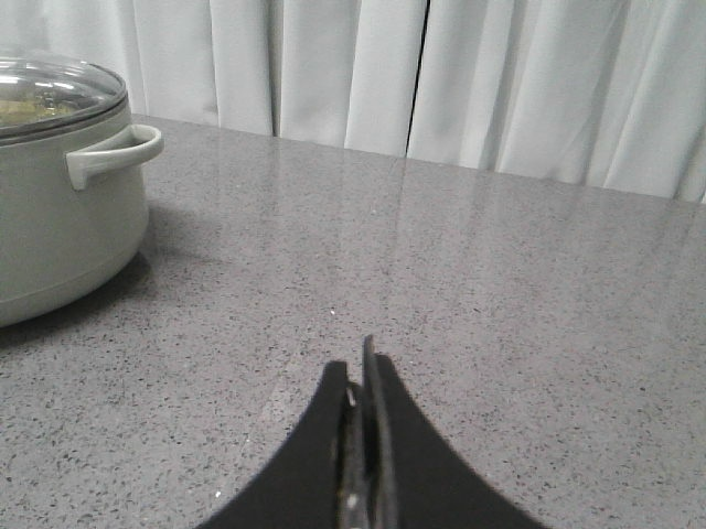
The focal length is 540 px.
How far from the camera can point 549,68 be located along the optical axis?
2.187 feet

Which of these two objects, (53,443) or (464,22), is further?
(464,22)

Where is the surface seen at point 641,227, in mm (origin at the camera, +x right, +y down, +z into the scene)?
(330, -27, 620)

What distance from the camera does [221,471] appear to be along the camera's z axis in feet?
0.94

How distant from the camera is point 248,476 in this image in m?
0.29

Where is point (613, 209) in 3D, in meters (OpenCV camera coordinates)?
(0.319, -0.051, 0.661)

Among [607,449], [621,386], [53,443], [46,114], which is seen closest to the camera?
[53,443]

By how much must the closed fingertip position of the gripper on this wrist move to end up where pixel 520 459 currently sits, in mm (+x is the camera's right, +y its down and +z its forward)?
(94, 86, 195)

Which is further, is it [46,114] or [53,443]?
[46,114]

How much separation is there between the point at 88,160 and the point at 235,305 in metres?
0.15

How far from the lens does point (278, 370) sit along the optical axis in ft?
1.18

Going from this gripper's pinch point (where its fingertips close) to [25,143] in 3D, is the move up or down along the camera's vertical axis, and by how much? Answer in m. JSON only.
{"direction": "up", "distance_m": 0.094}

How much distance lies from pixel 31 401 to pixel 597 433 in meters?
0.34

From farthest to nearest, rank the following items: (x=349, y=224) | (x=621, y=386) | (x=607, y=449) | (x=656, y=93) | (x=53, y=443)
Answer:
(x=656, y=93) > (x=349, y=224) > (x=621, y=386) > (x=607, y=449) > (x=53, y=443)

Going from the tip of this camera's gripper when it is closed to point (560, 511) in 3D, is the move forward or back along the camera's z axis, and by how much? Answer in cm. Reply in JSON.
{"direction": "forward", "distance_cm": 16.7}

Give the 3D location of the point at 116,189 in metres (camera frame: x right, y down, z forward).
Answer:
(-0.161, -0.043, 0.378)

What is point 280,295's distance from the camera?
0.43 m

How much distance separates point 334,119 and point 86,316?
48.3 centimetres

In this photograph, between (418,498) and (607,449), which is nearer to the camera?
(418,498)

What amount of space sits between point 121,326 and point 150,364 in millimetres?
48

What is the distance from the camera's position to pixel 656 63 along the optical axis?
637mm

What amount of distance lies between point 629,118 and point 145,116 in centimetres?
67.4

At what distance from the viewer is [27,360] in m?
0.35

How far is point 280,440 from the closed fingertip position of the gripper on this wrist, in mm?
210

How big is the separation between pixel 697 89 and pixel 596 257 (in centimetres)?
27.3

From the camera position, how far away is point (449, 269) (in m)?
0.50

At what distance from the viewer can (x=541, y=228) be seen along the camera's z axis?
1.948ft
